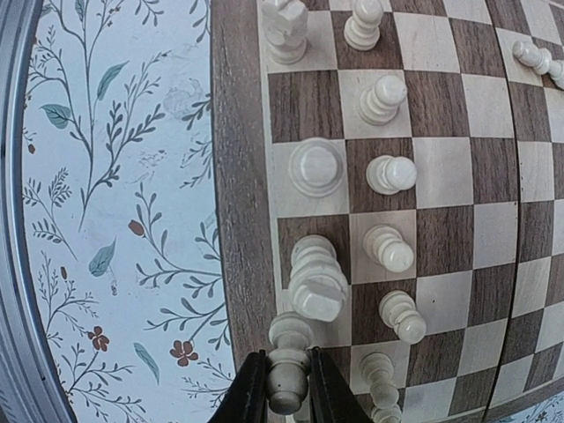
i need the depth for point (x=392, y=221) around 121 mm
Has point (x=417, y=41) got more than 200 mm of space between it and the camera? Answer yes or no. no
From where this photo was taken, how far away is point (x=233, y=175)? around 123 mm
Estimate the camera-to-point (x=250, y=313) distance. around 128 mm
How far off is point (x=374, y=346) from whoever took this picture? around 125 mm
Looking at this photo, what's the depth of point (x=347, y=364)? around 127 mm
